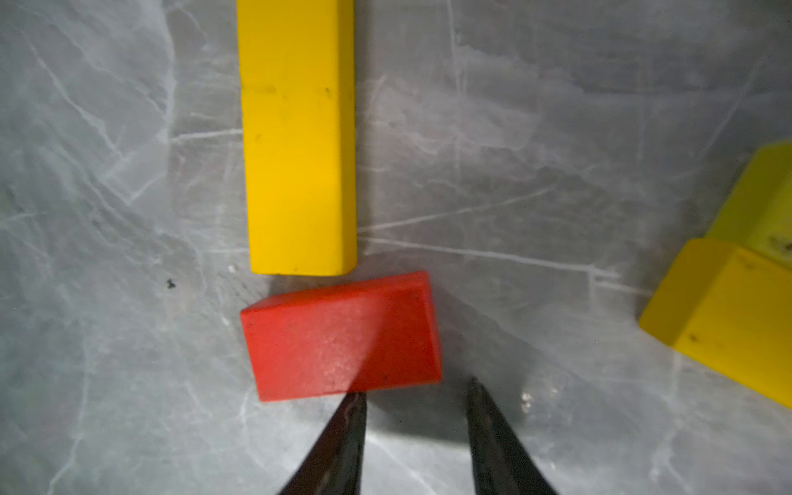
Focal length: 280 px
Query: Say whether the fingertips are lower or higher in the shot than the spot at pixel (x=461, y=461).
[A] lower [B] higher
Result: [B] higher
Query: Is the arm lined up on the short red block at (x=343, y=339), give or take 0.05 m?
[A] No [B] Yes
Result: [B] Yes
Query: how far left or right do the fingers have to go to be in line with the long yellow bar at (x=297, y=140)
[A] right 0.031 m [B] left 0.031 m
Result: [B] left 0.031 m
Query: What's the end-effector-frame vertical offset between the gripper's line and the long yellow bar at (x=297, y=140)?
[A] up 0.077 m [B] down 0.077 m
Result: [A] up 0.077 m
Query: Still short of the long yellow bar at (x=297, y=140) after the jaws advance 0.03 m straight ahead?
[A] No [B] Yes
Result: [A] No
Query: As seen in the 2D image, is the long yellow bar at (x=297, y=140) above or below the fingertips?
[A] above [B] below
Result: [A] above
